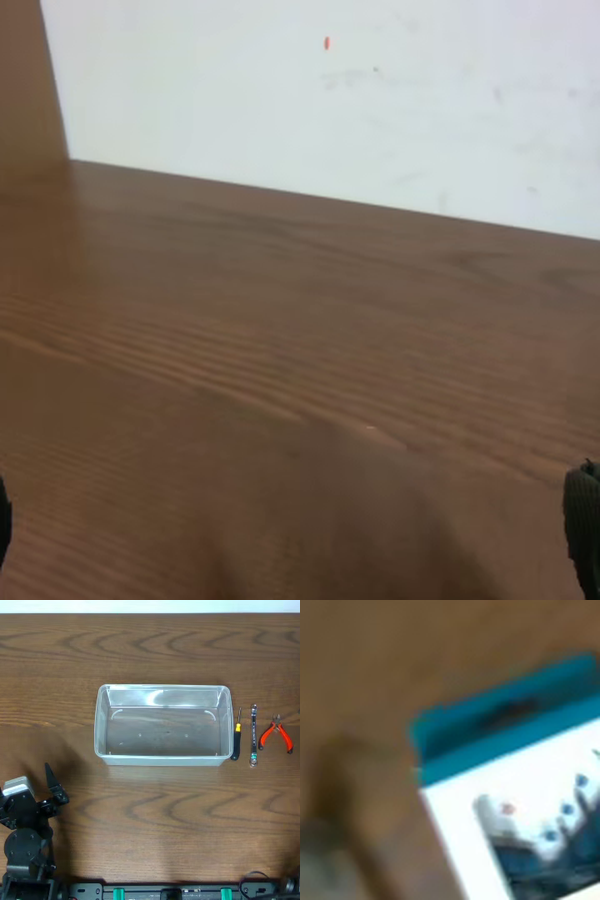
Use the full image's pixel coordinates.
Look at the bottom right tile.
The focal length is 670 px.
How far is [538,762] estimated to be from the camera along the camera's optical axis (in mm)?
232

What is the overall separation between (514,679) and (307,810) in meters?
0.091

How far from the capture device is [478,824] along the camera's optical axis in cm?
23.5

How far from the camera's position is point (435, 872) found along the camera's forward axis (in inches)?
10.17

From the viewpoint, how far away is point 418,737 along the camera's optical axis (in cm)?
25.9

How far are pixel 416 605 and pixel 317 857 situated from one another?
0.102 meters

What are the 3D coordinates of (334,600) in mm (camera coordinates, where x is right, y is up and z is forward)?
(-41, 55, 262)

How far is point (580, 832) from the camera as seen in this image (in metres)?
0.230

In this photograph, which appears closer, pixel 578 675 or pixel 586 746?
pixel 586 746

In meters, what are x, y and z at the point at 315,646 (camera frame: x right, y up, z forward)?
(-0.048, 0.038, 0.263)

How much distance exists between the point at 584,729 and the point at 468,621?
0.063 metres

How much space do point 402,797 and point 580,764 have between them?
0.070 m

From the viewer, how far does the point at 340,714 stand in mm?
262

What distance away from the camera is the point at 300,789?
0.863 ft

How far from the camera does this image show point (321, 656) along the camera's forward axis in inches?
10.34
